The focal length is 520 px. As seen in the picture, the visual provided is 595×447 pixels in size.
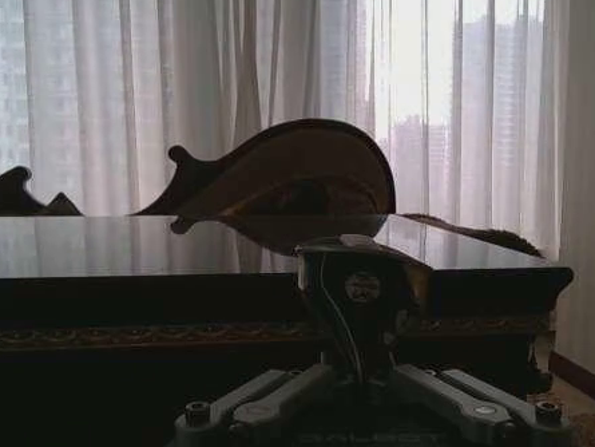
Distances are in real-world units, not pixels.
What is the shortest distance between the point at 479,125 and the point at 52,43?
2.045 meters

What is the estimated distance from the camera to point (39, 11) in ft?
7.891

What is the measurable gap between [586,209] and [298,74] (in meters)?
1.419

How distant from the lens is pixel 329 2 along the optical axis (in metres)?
2.524

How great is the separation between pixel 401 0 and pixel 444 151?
76.6 centimetres

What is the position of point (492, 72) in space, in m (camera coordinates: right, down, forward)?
(0.983, -0.758, 2.586)

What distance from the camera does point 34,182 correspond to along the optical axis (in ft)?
8.069

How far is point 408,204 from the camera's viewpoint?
2.577m

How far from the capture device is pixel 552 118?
2.642m

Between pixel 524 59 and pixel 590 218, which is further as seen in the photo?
pixel 524 59

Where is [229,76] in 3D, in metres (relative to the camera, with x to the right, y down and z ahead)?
(-0.318, -0.691, 2.509)

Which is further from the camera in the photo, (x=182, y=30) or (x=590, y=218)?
(x=182, y=30)

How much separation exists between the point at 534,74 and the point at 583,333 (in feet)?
4.455

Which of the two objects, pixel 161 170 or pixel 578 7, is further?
pixel 161 170

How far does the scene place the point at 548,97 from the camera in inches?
104.10

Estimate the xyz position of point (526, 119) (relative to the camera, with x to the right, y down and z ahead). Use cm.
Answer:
(117.6, -53.3, 262.4)

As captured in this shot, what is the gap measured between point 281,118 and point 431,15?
900mm

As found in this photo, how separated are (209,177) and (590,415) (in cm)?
162.7

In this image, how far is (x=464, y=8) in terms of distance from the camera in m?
2.562

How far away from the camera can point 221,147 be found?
8.237 ft

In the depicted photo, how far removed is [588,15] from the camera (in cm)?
196.8
